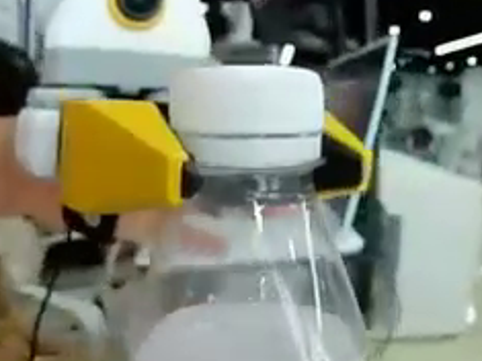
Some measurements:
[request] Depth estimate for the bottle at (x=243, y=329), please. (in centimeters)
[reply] Roughly 8.0 cm from the viewpoint.
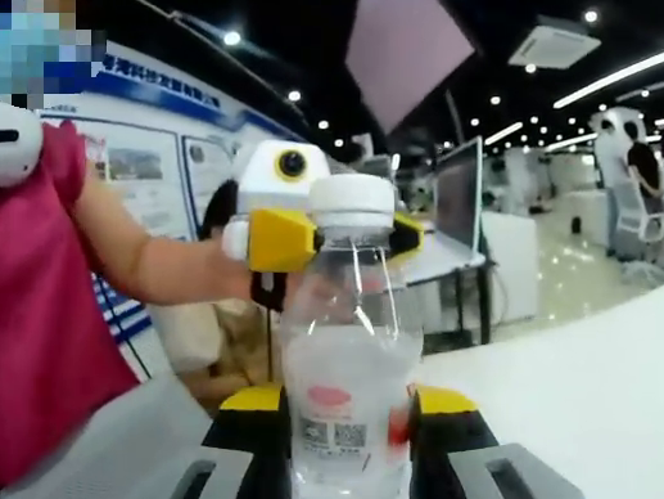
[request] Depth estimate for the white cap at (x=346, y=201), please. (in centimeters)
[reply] Roughly 9.1 cm from the viewpoint.
